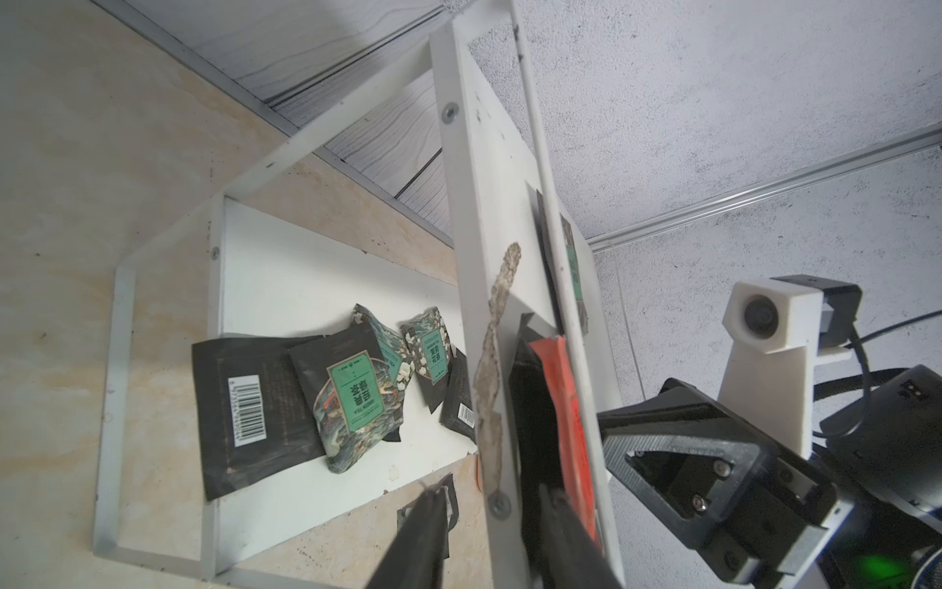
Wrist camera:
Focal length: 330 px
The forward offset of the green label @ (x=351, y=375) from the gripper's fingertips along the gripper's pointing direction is 136 millimeters.
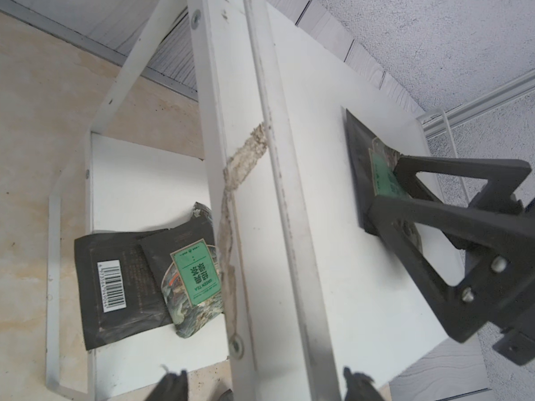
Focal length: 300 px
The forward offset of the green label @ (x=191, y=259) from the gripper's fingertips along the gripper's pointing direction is 163 millimeters.
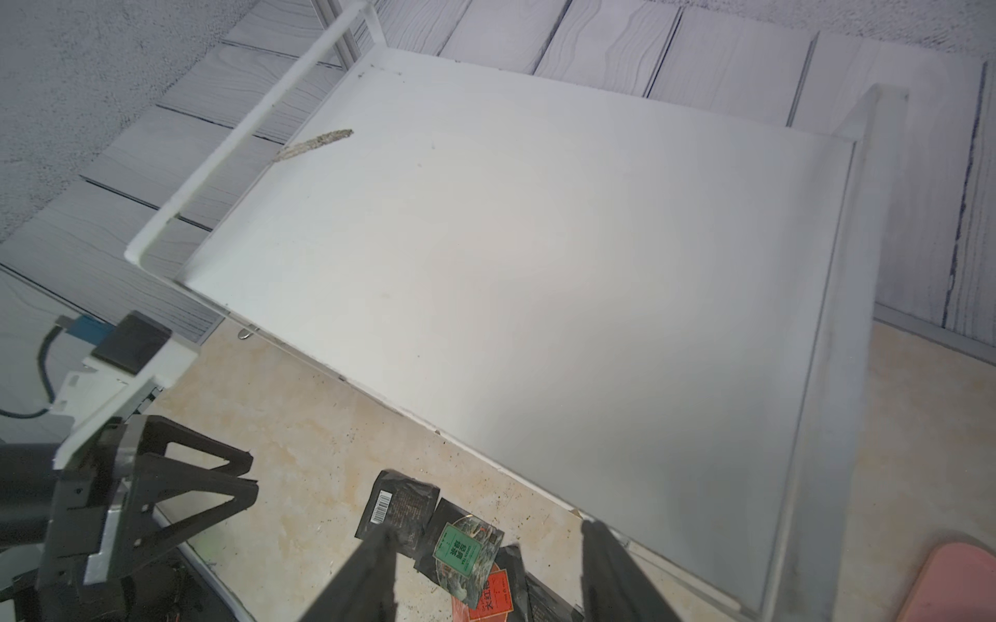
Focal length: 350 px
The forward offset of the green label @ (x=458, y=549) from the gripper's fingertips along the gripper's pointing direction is 197 millimeters.
